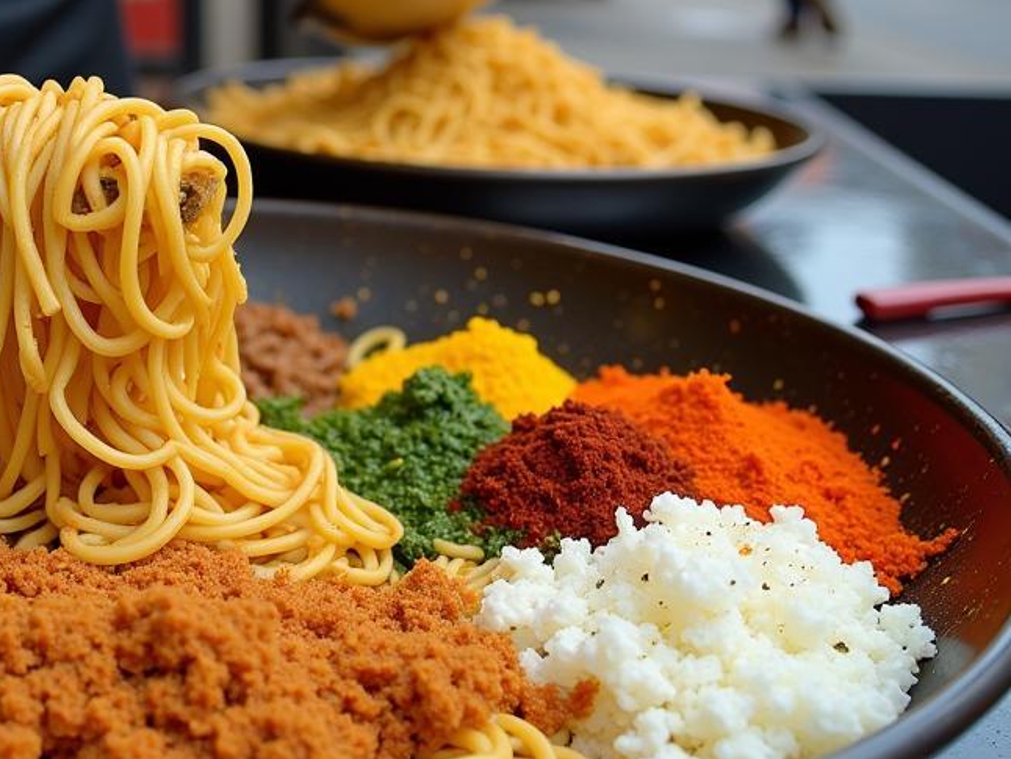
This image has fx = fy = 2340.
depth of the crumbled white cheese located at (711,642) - 0.576m
